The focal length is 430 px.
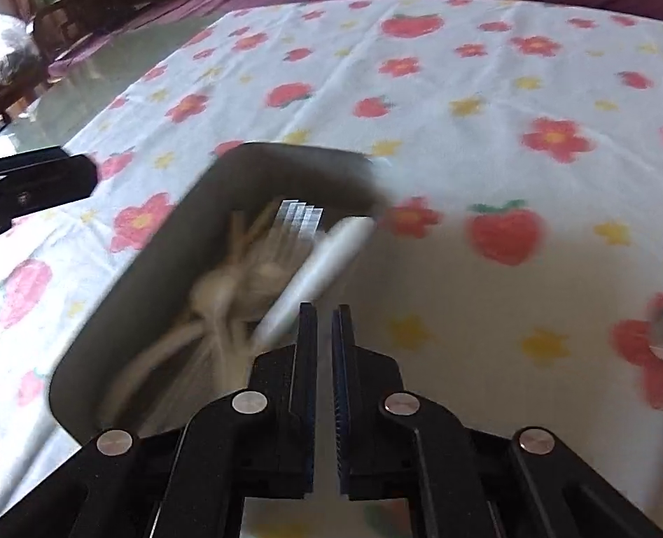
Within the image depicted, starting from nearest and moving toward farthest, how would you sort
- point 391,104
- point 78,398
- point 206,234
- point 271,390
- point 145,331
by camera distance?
point 271,390, point 78,398, point 145,331, point 206,234, point 391,104

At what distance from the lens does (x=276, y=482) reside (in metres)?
0.071

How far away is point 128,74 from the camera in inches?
23.57

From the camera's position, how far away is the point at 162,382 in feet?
0.723

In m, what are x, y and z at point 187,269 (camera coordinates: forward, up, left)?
(0.261, -0.002, 0.090)

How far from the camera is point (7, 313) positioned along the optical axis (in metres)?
0.307

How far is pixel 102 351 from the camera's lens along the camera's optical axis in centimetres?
21.3

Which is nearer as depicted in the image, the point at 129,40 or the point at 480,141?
the point at 480,141

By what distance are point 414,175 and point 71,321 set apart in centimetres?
27.8

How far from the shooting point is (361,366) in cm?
9.7

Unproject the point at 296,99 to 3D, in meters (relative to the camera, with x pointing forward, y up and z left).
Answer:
(0.404, 0.167, 0.035)

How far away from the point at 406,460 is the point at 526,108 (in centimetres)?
33.3

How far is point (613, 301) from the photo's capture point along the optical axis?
7.99 inches

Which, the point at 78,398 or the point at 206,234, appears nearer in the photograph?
the point at 78,398

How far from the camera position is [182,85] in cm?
49.9

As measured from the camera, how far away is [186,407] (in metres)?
0.210

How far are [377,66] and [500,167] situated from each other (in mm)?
202

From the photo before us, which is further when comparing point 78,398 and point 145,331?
point 145,331

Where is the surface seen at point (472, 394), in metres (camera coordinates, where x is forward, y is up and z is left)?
(0.197, -0.063, -0.068)

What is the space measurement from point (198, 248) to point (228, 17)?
585 mm

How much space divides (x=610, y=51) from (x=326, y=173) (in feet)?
1.179

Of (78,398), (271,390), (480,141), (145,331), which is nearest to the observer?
(271,390)

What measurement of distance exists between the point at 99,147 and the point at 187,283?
0.305 metres
